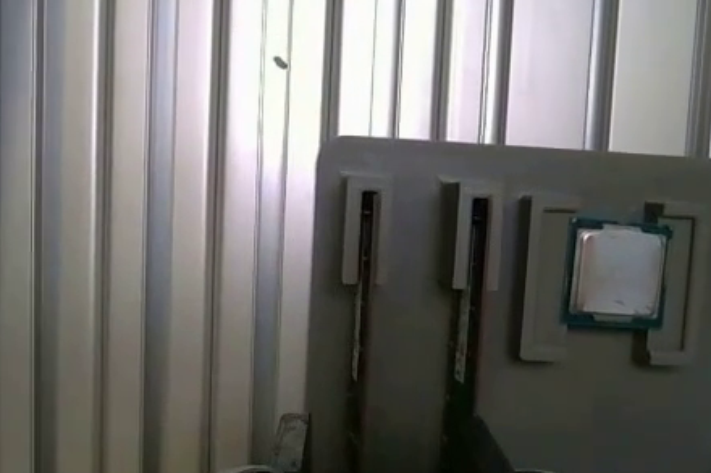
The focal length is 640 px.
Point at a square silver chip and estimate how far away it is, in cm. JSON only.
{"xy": [619, 259], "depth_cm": 22.0}
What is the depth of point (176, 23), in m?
0.225
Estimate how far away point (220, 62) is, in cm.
22.7
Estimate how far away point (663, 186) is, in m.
0.229
